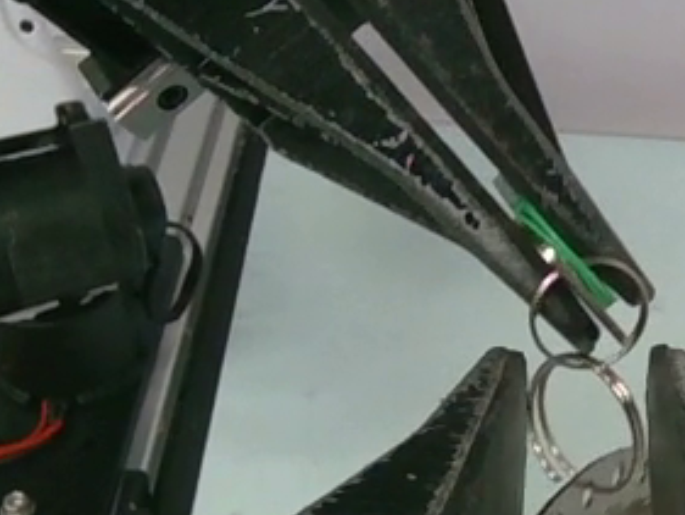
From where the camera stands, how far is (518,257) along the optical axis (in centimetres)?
15.2

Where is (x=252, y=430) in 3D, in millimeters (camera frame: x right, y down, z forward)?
(-41, 85, 543)

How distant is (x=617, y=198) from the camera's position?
0.67 m

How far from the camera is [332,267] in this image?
62.8cm

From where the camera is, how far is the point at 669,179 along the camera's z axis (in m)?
0.70

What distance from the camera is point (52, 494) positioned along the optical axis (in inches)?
19.97

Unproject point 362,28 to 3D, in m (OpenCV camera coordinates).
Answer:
(0.003, -0.032, 0.151)

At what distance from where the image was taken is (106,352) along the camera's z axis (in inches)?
20.82

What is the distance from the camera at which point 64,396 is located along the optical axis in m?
0.54

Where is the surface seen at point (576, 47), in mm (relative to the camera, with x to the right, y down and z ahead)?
(174, -156, 763)

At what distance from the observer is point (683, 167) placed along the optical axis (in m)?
0.70

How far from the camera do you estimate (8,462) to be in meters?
0.52

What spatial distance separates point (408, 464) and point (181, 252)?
0.50 m

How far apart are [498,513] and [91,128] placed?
399mm
